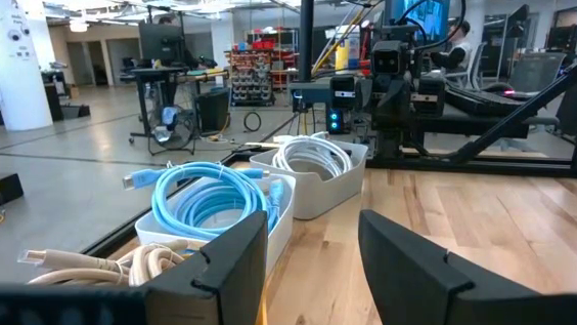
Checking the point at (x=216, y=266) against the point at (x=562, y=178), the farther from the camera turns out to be the point at (x=562, y=178).
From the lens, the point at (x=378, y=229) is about 8.9 centimeters away.
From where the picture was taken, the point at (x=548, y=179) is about 45.4 centimeters away.
